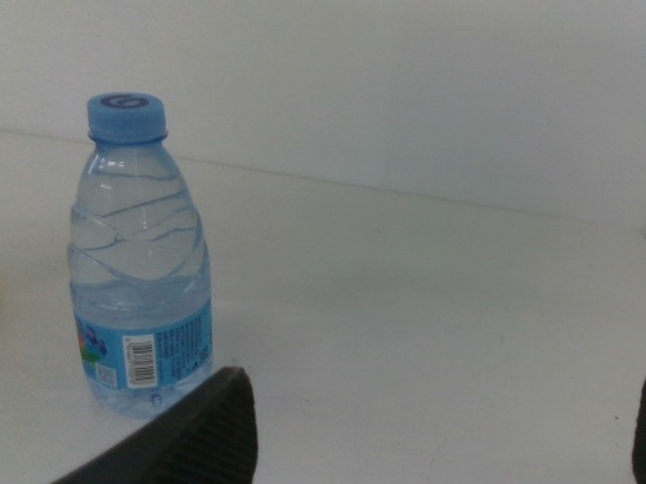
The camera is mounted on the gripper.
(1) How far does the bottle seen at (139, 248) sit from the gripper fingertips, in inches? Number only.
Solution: 8.6
